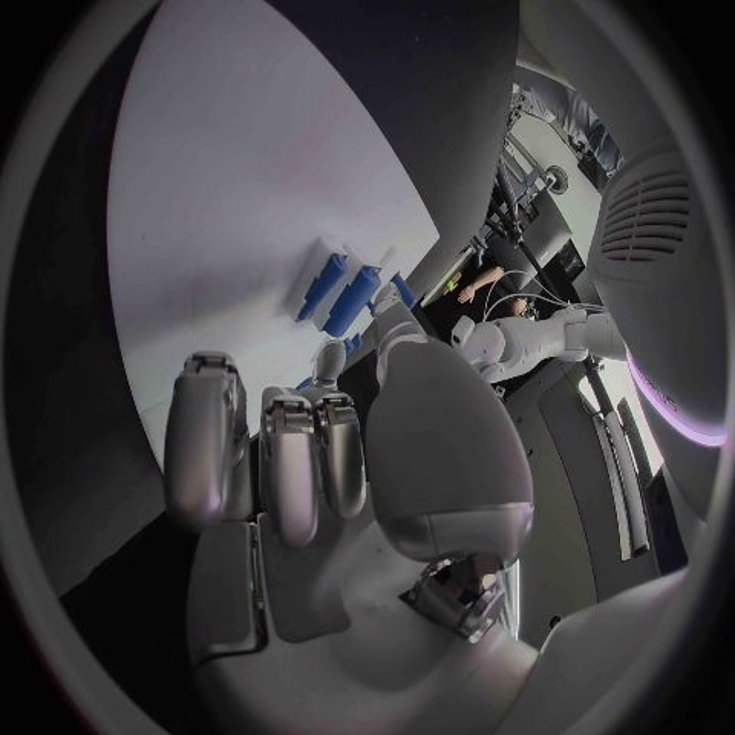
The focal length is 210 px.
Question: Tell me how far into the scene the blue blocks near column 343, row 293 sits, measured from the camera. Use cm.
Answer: About 16.5cm

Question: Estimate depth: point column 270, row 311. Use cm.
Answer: About 14.0cm

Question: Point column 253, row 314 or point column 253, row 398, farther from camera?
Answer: Point column 253, row 398

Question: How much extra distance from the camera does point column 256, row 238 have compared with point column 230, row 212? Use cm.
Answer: About 2.1cm

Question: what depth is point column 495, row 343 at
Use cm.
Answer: About 40.8cm

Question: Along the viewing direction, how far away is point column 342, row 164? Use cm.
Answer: About 8.9cm

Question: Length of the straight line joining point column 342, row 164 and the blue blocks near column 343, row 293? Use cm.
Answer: About 8.5cm

